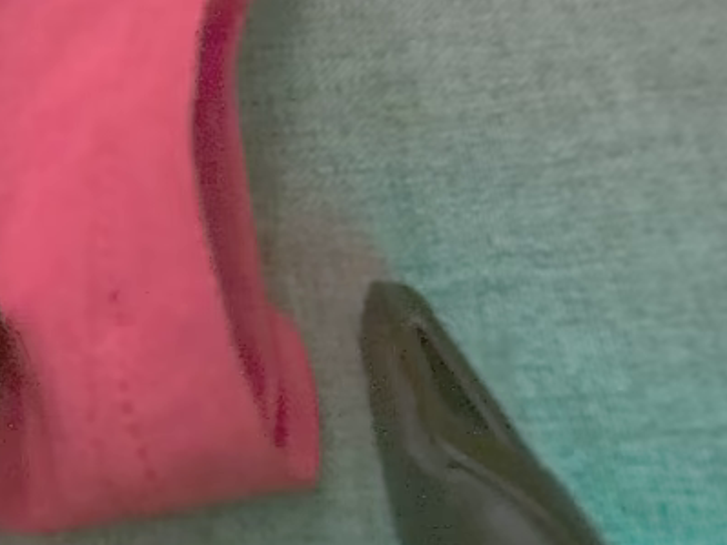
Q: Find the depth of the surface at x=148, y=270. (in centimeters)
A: Close to 9.2 cm.
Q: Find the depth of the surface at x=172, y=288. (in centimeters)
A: Close to 9.1 cm.
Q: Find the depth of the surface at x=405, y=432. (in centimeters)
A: Close to 8.8 cm.
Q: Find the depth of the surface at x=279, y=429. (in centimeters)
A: Close to 9.5 cm.
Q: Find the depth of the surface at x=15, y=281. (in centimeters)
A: Close to 9.8 cm.
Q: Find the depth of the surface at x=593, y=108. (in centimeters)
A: Close to 11.5 cm.
